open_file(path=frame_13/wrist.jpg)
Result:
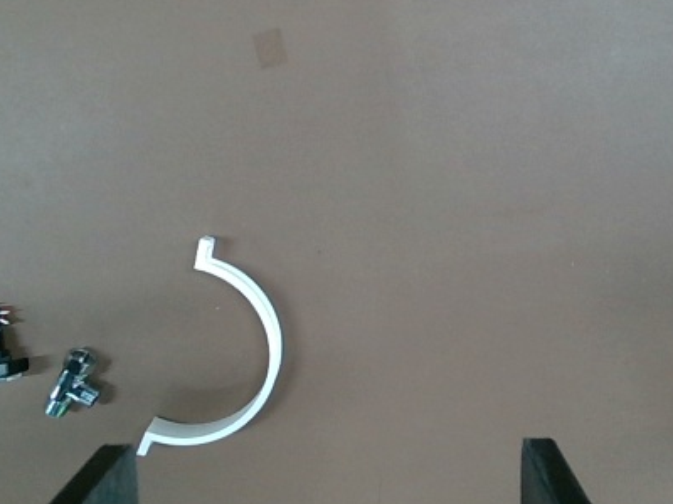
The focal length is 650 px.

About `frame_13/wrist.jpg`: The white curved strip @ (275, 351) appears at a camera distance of 0.557 m.
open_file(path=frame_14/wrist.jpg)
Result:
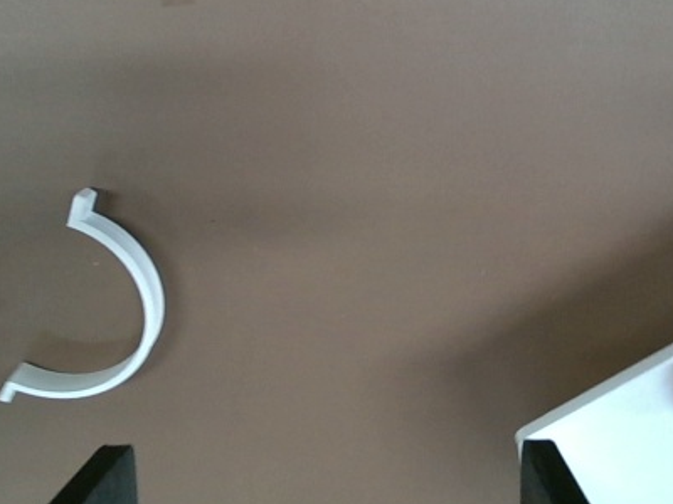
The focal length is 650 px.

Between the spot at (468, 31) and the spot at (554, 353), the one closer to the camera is the spot at (468, 31).
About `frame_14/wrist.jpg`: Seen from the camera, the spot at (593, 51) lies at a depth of 0.455 m.
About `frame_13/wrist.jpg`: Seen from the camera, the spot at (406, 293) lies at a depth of 0.562 m.
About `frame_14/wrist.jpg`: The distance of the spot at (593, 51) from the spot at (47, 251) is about 0.442 m.
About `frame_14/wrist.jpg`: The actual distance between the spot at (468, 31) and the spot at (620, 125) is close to 0.136 m.
